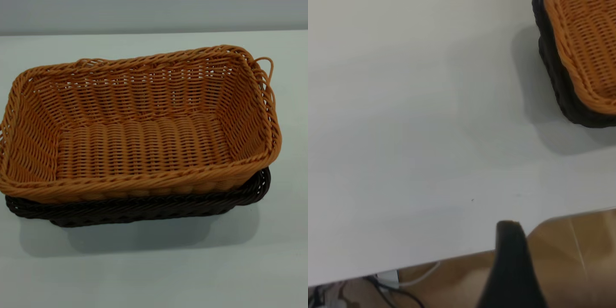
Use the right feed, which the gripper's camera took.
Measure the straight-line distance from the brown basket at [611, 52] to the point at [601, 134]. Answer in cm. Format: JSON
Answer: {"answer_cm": 10.7}
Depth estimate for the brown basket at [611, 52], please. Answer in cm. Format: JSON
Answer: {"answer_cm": 51.3}
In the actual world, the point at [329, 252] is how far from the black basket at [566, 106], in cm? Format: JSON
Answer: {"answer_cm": 33.5}
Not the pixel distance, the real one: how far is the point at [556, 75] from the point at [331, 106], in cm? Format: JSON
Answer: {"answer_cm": 30.2}
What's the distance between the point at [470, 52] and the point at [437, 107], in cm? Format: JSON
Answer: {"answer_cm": 9.9}
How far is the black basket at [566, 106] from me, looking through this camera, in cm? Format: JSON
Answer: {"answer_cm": 46.4}
